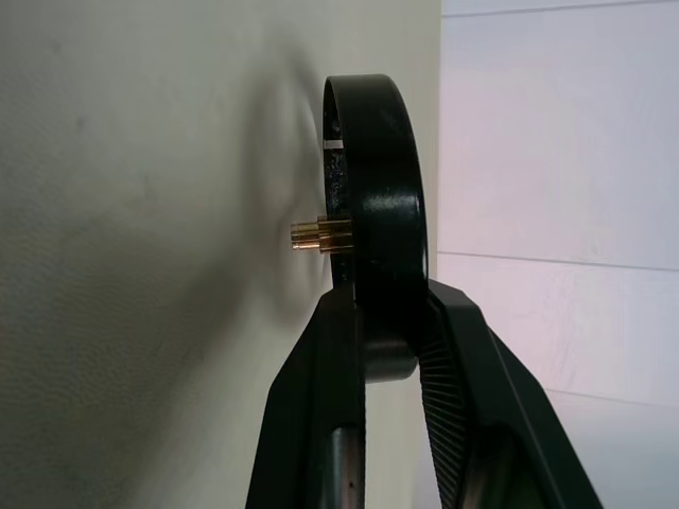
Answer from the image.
Prompt: How far back from the lens is the surface at (326,199) (m)? Leave out the unit.
Response: 0.157

Prompt: What's the z-distance of the surface at (128,229) from the camera (m)? Leave out the unit.
Response: 0.079

Prompt: What distance is the rotor at (377,160) from the camera at (m)? Leave out the unit.
Response: 0.083

Prompt: What distance separates the surface at (334,354) from the camera (m)? Leave out the unit.
Response: 0.067

Prompt: Distance of the surface at (176,402) from the lens (m)? Leave out the unit.
Response: 0.091

Prompt: Can you tell how far the surface at (587,85) is from the camera (m)? Leave out the unit.
Response: 0.525

Prompt: Distance of the surface at (128,229) relative to the rotor at (377,160) (m)? Leave out the unit.
Response: 0.049

